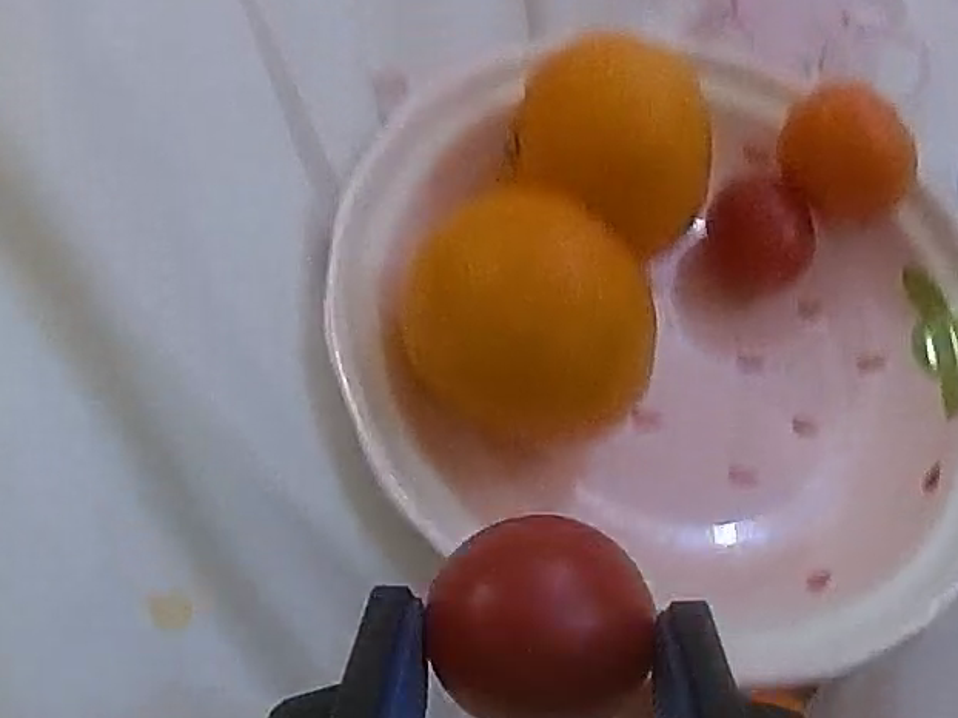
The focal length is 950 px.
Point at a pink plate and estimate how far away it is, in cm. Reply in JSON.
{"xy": [840, 461], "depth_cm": 26.3}
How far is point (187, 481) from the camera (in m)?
0.204
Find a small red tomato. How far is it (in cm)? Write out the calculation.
Position in the image: (747, 238)
Opposite edges: (709, 279), (795, 200)
Apparent size = √((795 - 709)² + (279 - 200)²) = 117 px
True size ≈ 3.5 cm
Depth = focal length · true size / apparent size = 950 · 3.5 / 117 = 28.4 cm
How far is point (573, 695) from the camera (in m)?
0.118
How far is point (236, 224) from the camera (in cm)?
23.4
